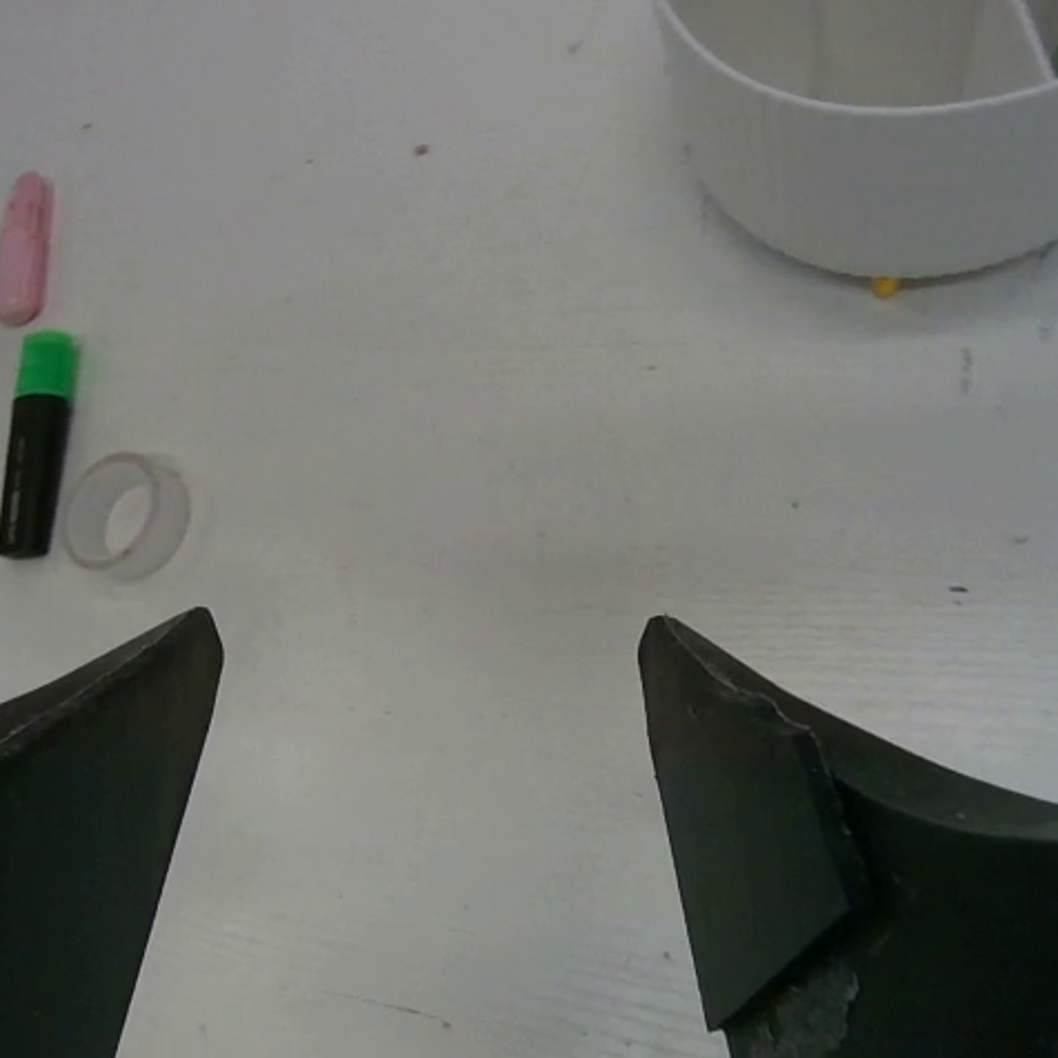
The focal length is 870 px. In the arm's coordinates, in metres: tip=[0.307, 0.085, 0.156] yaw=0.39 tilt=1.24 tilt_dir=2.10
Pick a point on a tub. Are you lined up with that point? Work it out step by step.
Tub: at (910, 158)
Where the gripper would land if lowered straight down: (610, 726)
Offset right in the picture ≈ 0.097 m
Offset up in the picture ≈ 0.121 m
Picture right, in the arm's axes = (cos(yaw), sin(yaw)) = (cos(0.39), sin(0.39)) = (0.925, 0.380)
Picture up, in the arm's axes = (-sin(yaw), cos(yaw)) = (-0.380, 0.925)
Move = offset right · picture right + offset up · picture up = 0.097 · (0.925, 0.380) + 0.121 · (-0.380, 0.925) = (0.044, 0.149) m
Goal = tip + move = (0.307, 0.085) + (0.044, 0.149) = (0.351, 0.234) m
Distance to move = √(0.044² + 0.149²) = 0.155 m
Lined up (within 0.02 m)? 0.155 ≥ 0.02, so no
